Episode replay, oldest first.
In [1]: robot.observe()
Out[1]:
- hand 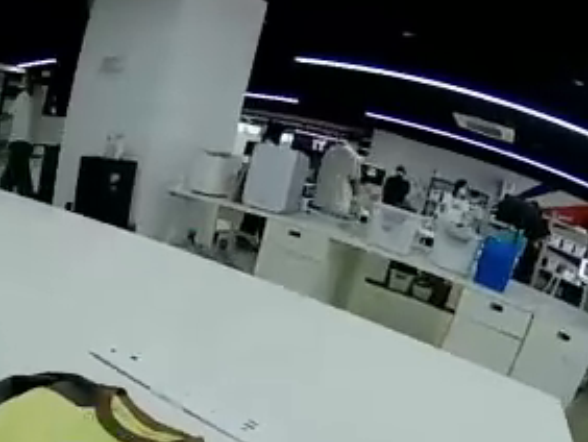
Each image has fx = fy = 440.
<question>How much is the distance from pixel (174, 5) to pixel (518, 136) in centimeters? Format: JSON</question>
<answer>{"result_cm": 504}</answer>
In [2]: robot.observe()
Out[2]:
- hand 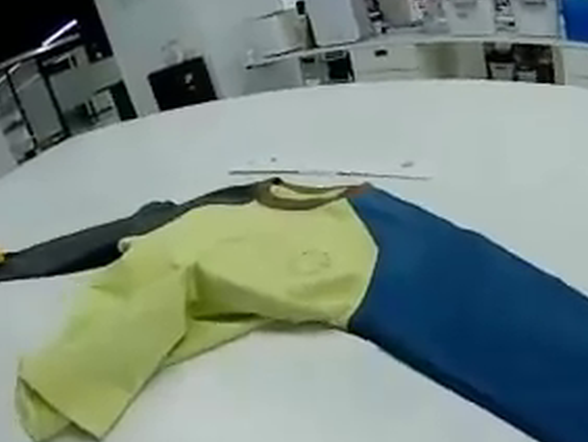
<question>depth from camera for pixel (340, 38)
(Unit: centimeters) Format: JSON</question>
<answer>{"result_cm": 243}</answer>
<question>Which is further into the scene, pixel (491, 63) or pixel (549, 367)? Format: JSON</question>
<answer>{"result": "pixel (491, 63)"}</answer>
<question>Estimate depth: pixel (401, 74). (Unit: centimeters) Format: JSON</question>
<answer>{"result_cm": 226}</answer>
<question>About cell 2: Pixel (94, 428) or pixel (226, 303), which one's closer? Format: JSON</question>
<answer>{"result": "pixel (94, 428)"}</answer>
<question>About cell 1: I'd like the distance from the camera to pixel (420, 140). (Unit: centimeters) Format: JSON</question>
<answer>{"result_cm": 641}</answer>
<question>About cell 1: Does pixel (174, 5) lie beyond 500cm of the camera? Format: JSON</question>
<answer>{"result": false}</answer>
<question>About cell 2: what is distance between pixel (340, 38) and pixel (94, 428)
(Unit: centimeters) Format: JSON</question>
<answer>{"result_cm": 254}</answer>
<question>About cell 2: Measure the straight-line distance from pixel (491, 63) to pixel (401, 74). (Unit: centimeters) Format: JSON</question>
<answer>{"result_cm": 258}</answer>
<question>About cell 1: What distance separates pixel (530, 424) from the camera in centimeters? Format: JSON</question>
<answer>{"result_cm": 66}</answer>
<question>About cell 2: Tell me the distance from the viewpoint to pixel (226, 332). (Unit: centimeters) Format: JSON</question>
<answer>{"result_cm": 29}</answer>
